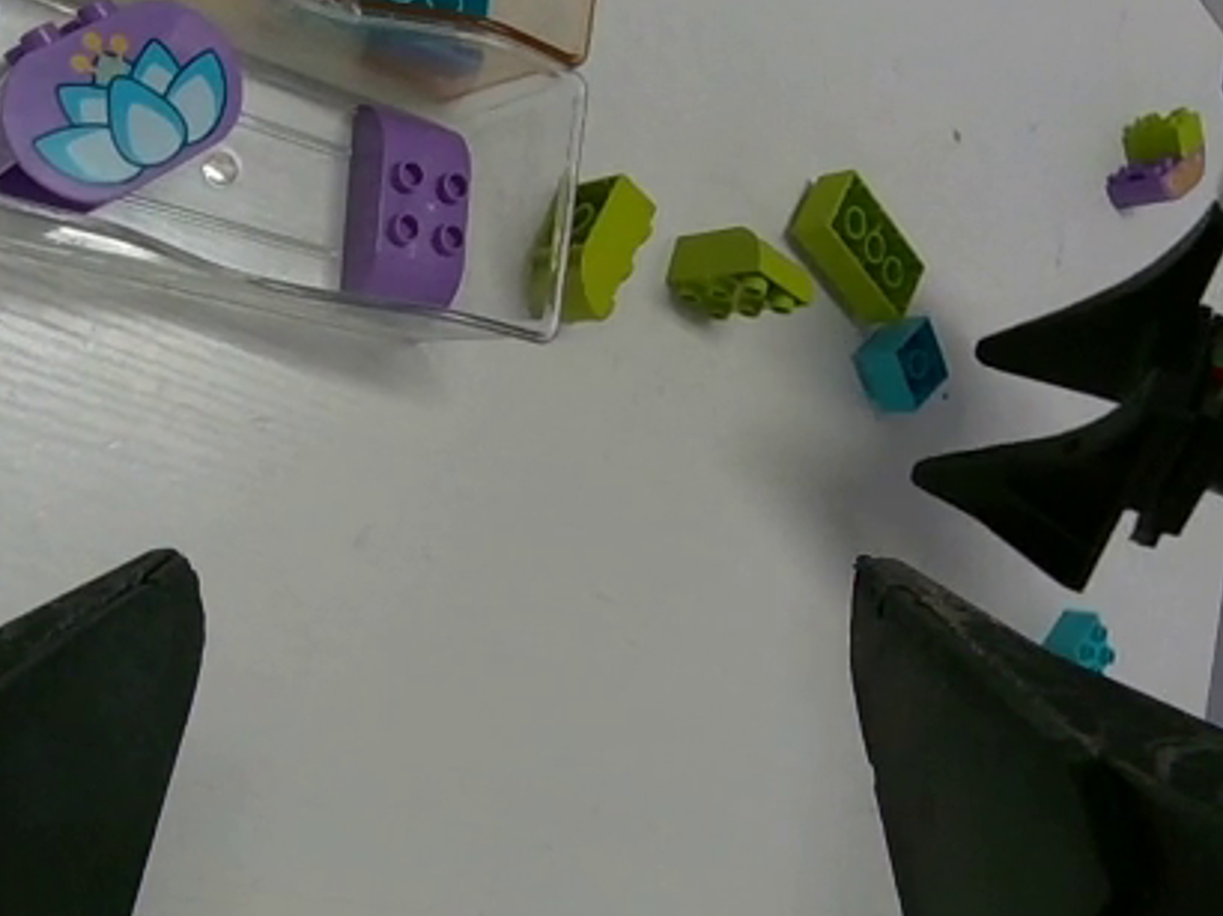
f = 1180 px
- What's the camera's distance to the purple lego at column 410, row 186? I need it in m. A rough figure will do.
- 0.35 meters
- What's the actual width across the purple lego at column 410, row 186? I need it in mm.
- 35 millimeters
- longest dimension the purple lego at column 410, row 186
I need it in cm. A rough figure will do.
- 6 centimeters
